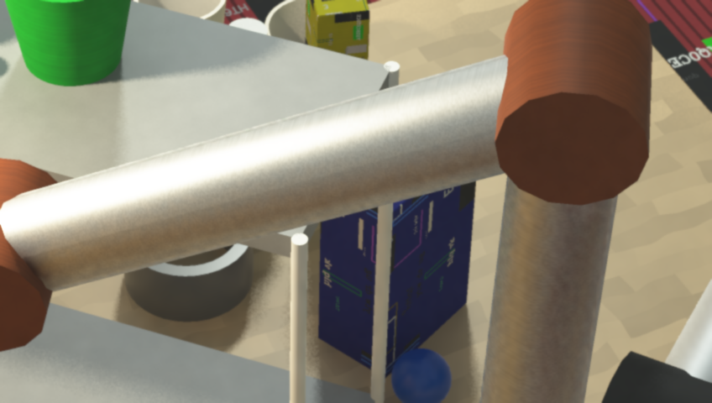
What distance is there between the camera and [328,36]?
6.064 ft

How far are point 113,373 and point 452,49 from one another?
45.3 cm

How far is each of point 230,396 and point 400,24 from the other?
44.5 centimetres

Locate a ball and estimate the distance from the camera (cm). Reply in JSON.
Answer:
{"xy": [421, 377], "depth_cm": 179.6}

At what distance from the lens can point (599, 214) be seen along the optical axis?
1.199m

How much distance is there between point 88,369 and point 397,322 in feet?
0.725

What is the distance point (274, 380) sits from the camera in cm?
181.8

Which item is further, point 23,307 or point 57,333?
point 57,333

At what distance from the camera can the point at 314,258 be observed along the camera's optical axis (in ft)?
6.334

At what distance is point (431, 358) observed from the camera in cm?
180.4

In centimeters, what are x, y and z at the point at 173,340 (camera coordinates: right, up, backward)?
(-13.1, -9.9, -184.4)

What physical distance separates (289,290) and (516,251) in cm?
69.7

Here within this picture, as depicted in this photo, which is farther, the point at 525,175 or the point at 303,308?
the point at 303,308

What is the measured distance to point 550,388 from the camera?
4.188ft

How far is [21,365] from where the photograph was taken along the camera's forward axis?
71.77 inches

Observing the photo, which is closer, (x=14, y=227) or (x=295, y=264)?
(x=14, y=227)

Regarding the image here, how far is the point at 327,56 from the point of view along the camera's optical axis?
1.602 m

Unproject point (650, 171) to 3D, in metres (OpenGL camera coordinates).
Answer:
(0.229, 0.023, -2.007)
